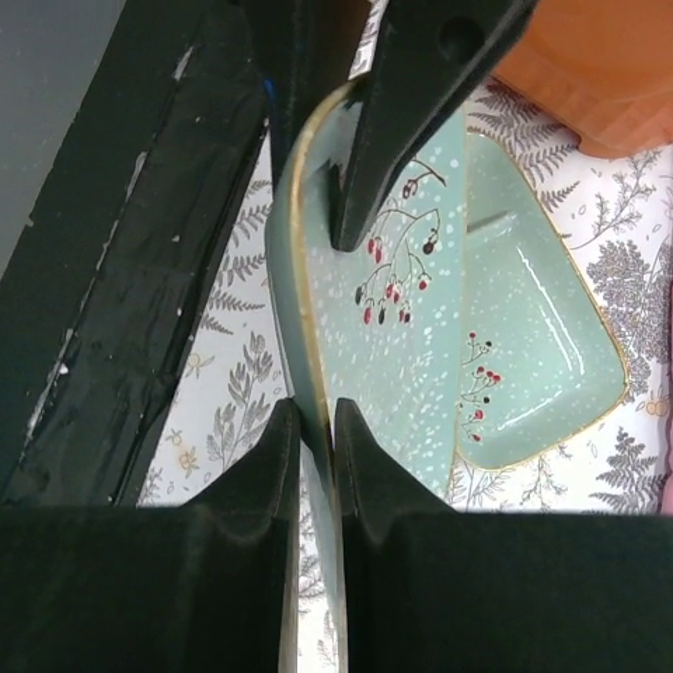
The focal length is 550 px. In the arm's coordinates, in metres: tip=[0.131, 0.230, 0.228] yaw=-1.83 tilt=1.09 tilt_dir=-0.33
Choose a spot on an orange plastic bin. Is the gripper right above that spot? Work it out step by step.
Orange plastic bin: at (633, 73)
Going straight down, the gripper lands at: (322, 413)
Offset right in the picture ~ 0.195 m
Offset up in the picture ~ 0.208 m
Picture right, in the arm's axes = (cos(yaw), sin(yaw)) = (cos(-1.83), sin(-1.83)) = (-0.256, -0.967)
Picture up, in the arm's axes = (-sin(yaw), cos(yaw)) = (0.967, -0.256)
Move = offset right * picture right + offset up * picture up = 0.195 * (-0.256, -0.967) + 0.208 * (0.967, -0.256) = (0.151, -0.242) m
New position = tip + move = (0.131, 0.230) + (0.151, -0.242) = (0.282, -0.012) m
Length of the move = sqrt(0.151**2 + (-0.242)**2) = 0.285 m
Lined up (within 0.02 m)? 0.285 >= 0.02, so no
